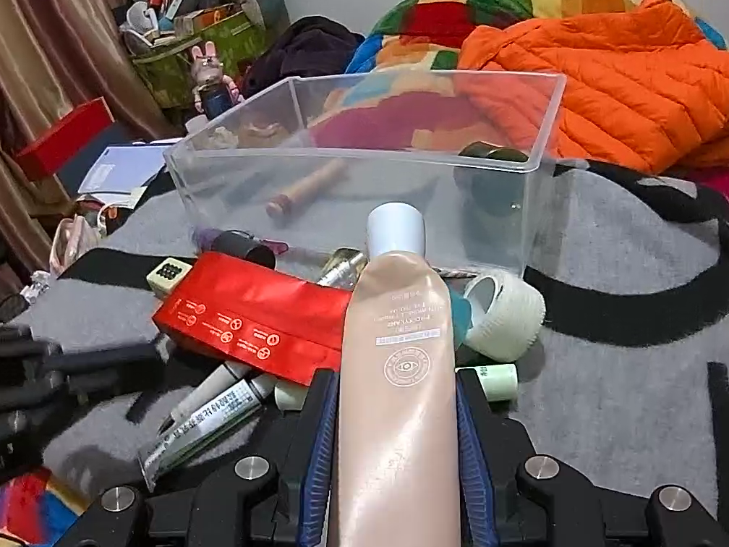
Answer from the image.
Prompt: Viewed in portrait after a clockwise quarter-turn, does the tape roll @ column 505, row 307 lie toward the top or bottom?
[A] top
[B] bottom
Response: B

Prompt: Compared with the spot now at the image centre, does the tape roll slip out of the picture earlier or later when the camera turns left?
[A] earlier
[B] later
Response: A

